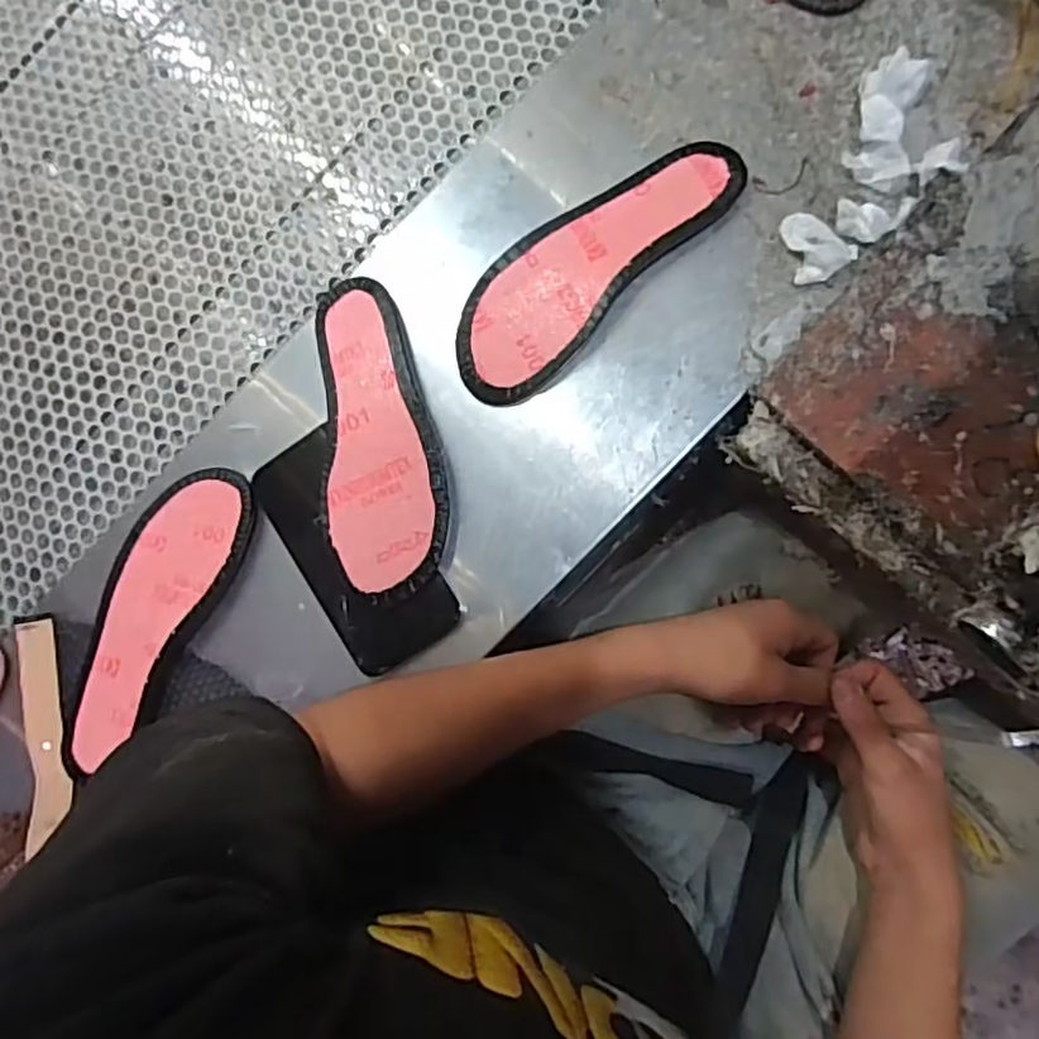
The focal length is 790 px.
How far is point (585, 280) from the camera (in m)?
0.495
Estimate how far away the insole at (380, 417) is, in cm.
51.2
